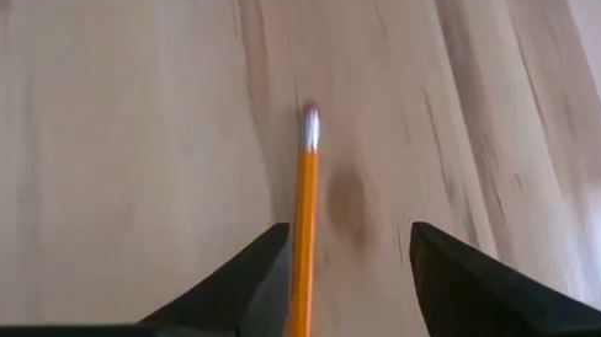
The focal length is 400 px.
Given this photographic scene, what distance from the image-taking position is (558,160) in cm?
18.7

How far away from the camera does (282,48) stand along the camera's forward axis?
0.555 ft

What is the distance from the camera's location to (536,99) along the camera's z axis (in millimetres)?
193

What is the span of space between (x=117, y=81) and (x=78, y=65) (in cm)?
1.5

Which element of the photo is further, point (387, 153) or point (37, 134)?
point (387, 153)

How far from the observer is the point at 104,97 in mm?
149

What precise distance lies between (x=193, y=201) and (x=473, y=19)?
0.526 feet

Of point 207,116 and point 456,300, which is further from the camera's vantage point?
point 207,116

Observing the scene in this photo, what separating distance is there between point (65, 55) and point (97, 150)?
38mm

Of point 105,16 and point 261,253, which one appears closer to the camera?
point 261,253

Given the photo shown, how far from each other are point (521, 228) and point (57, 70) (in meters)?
0.199

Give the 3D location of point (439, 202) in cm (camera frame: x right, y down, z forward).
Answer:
(5.9, 1.5, 16.8)

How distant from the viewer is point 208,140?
15.3 cm

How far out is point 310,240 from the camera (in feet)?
0.495

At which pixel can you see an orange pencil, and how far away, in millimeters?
(306, 193), 154 millimeters

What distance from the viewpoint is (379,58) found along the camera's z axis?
0.178 metres

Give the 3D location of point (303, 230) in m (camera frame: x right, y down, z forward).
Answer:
(0.001, 0.023, 0.151)

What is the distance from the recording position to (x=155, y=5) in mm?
161
